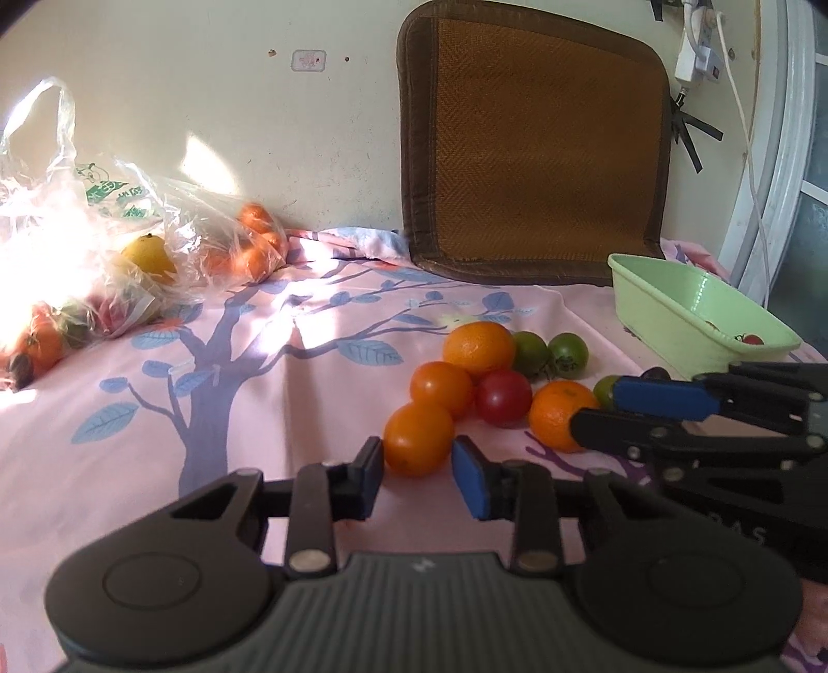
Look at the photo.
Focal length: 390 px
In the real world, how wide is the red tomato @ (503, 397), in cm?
2.9 cm.
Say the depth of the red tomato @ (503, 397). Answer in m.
0.184 m.
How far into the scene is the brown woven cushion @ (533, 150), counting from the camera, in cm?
38.5 cm.
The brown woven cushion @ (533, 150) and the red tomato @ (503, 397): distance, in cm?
33.6 cm.
